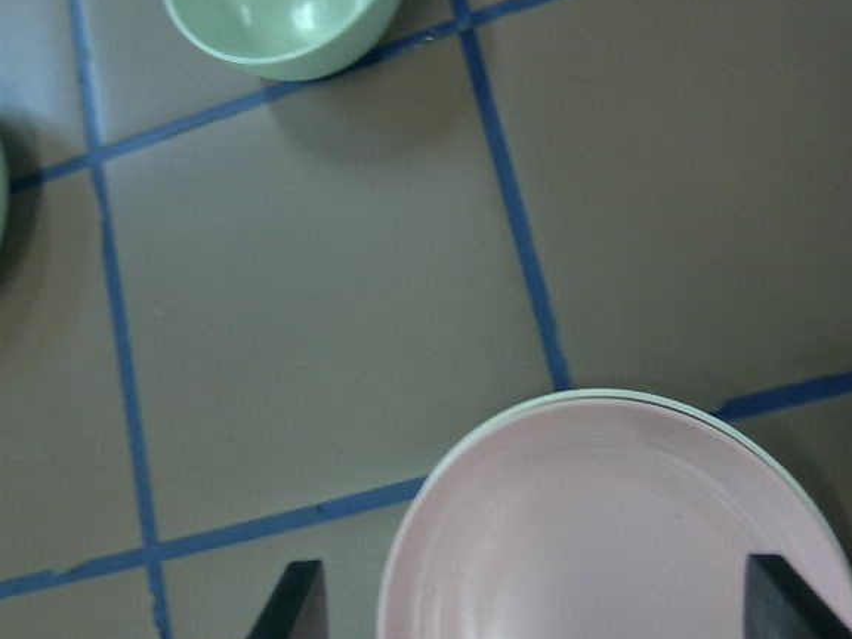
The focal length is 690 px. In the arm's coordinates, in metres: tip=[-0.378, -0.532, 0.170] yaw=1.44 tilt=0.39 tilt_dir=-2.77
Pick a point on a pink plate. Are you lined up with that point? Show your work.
Pink plate: pixel (577, 542)
Where the gripper would land: (579, 527)
Offset right in the image ~ -0.001 m
Offset up in the image ~ -0.006 m
Image right, in the arm's axes = (cos(yaw), sin(yaw)) = (cos(1.44), sin(1.44)) = (0.130, 0.991)
Image up, in the arm's axes = (-sin(yaw), cos(yaw)) = (-0.991, 0.130)
Move = offset right * image right + offset up * image up = -0.001 * (0.130, 0.991) + (-0.006) * (-0.991, 0.130) = (0.006, -0.002) m
New position = tip + move = (-0.378, -0.532) + (0.006, -0.002) = (-0.372, -0.534) m
Distance to move = sqrt(0.006**2 + (-0.002)**2) = 0.006 m
Lined up (within 0.02 m)? 0.006 < 0.02, so yes
